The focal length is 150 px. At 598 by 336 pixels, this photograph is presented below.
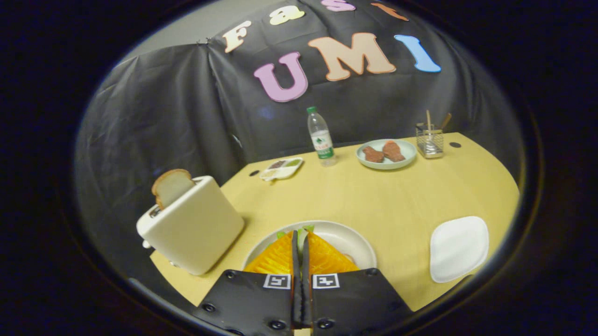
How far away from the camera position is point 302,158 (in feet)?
2.08

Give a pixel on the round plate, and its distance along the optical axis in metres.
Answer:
[345, 238], 0.223 metres

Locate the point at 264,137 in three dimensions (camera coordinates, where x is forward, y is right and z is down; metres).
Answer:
(0.944, -0.247, -0.269)

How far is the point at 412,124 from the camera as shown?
0.60 m

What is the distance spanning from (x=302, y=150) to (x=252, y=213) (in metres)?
0.61

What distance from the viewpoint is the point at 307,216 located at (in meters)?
0.34

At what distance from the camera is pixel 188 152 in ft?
2.26

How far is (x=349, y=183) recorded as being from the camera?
0.41 meters

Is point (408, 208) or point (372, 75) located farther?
point (372, 75)

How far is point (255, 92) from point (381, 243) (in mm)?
1018

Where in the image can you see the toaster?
(194,231)

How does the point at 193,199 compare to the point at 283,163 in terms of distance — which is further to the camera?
the point at 283,163

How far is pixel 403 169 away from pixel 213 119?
104.3 centimetres

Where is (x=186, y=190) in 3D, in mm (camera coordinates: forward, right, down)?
(242, -232, 38)

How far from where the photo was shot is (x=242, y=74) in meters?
0.74

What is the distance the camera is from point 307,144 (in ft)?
2.92

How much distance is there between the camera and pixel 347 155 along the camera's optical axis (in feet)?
1.91

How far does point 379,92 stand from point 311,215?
0.72 metres

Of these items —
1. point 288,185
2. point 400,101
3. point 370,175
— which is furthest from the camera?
point 400,101
